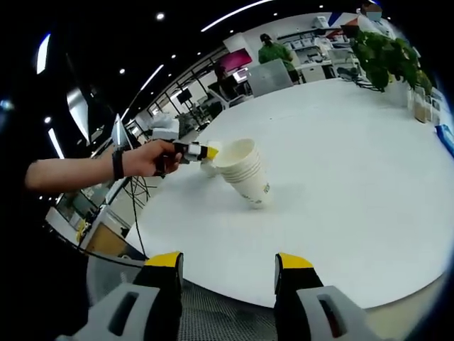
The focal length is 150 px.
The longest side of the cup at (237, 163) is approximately 125 millimetres.
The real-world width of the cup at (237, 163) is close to 60 millimetres.
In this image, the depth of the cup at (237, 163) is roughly 204 millimetres.
